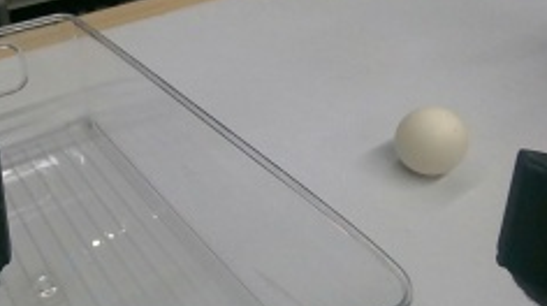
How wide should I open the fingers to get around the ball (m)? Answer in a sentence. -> The span of the ball from edge to edge is 0.037m.
